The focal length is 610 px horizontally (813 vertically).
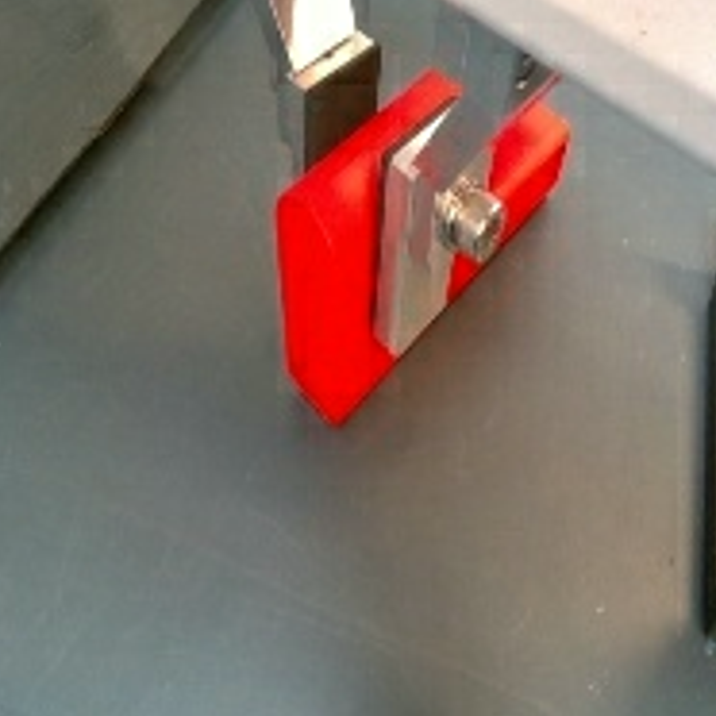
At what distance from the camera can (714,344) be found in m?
0.17

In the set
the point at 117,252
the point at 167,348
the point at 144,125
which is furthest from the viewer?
the point at 144,125

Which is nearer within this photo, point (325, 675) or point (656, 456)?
point (325, 675)

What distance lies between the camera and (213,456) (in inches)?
6.10

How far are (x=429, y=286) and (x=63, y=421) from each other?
0.10m

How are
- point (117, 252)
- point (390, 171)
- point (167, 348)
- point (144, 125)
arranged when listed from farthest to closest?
point (144, 125) > point (117, 252) > point (167, 348) > point (390, 171)

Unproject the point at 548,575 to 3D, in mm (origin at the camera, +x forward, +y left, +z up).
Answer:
(138, -43, -37)

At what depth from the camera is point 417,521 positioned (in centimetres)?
14.5

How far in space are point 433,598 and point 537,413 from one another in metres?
0.05

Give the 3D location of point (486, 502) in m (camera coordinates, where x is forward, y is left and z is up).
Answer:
(0.147, -0.031, -0.027)

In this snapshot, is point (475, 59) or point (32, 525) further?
point (32, 525)

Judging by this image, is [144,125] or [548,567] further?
[144,125]

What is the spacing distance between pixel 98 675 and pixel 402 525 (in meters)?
0.07

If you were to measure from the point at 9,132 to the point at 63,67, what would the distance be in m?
0.03

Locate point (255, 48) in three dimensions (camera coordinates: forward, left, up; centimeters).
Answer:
(25.6, 4.3, 9.7)

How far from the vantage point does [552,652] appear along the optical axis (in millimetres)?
129

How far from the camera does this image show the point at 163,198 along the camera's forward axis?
0.21m

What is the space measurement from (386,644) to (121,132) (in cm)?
17.6

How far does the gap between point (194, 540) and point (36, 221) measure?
0.11 meters

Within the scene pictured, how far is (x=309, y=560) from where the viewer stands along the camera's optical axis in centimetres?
14.0

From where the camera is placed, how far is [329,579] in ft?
0.45

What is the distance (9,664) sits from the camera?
12.8cm

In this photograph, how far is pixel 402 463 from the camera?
15.3 cm
